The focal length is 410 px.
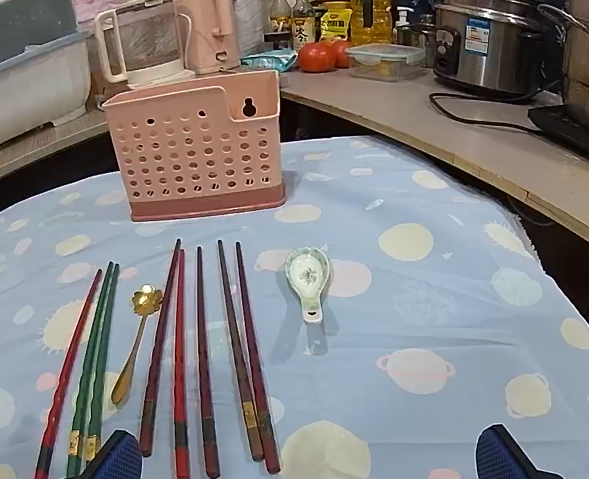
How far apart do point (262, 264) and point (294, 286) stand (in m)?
0.051

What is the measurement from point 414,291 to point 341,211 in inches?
5.53

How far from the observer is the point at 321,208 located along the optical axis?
448 millimetres

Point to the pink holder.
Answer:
(201, 163)

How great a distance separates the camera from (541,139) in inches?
22.82

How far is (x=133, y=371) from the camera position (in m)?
0.275

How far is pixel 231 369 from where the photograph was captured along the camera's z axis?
0.273m

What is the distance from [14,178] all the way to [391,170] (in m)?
0.665

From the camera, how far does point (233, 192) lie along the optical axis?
455mm

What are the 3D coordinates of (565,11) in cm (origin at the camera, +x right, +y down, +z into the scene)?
(41.7, -39.4, 48.5)

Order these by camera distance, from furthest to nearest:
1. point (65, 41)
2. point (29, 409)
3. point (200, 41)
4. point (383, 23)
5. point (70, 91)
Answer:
point (383, 23) → point (200, 41) → point (70, 91) → point (65, 41) → point (29, 409)

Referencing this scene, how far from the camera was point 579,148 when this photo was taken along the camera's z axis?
1.720ft

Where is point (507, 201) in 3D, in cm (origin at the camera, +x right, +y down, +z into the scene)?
(28.8, -6.2, 51.3)

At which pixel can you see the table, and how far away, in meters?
(443,304), 0.314 meters

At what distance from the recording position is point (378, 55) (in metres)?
0.821

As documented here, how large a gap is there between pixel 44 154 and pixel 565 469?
806 mm

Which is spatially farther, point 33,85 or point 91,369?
point 33,85

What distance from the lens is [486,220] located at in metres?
0.432

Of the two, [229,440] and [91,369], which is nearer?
[229,440]
